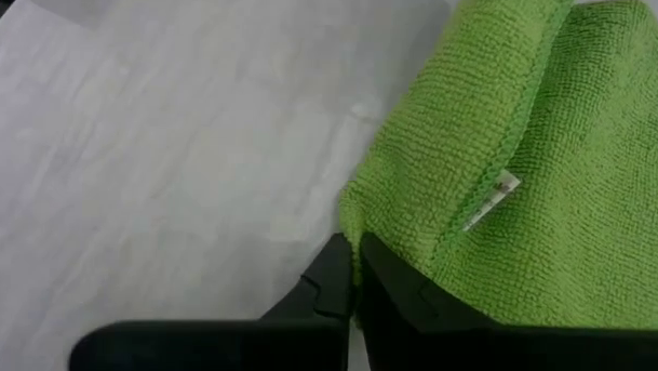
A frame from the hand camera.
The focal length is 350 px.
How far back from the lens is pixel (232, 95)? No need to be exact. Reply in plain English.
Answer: Approximately 5 in.
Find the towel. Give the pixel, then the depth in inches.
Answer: (538, 153), 5 in
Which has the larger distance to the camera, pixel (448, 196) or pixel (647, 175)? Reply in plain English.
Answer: Pixel (647, 175) is further.
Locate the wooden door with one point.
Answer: I'd need a view that shows the wooden door, and this one doesn't.
